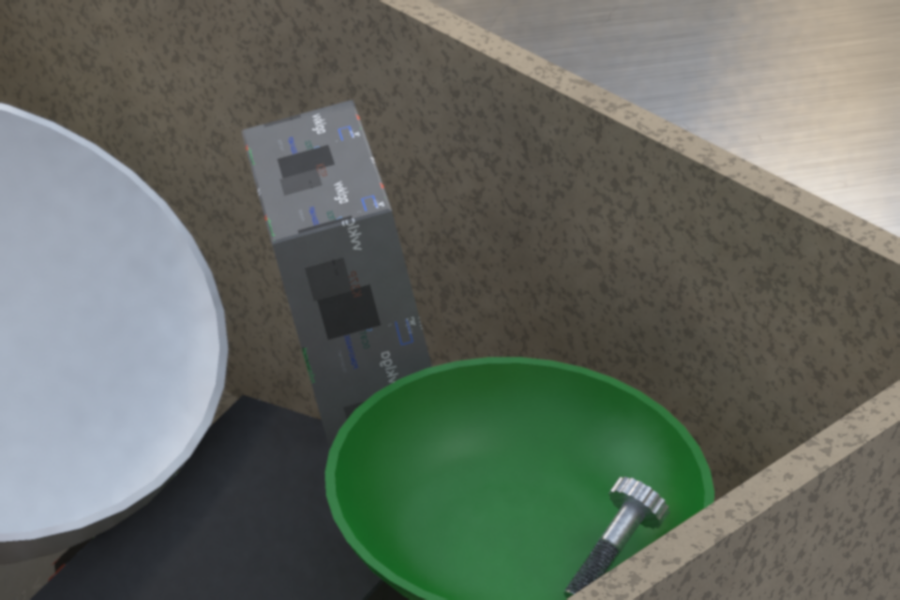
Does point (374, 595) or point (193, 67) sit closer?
point (374, 595)

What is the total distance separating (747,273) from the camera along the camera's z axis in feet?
3.386

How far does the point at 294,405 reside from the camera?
1.254m

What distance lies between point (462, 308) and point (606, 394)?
0.446 feet

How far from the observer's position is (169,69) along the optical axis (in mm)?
1223

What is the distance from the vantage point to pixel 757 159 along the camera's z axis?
4.746ft

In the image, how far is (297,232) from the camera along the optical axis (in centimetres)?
100.9

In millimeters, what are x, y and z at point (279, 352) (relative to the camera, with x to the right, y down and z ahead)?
(-67, 21, 1246)

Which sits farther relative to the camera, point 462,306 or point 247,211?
point 247,211

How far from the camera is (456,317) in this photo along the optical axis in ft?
3.788

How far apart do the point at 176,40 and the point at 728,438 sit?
28.5 centimetres

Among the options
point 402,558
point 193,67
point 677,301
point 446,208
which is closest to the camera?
point 402,558

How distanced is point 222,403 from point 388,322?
262 millimetres

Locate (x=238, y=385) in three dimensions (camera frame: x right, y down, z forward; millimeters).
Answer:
(-86, 35, 1277)

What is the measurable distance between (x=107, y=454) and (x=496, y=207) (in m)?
0.162

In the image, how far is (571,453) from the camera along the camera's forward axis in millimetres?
1025

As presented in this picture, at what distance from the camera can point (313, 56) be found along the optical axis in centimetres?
115.3
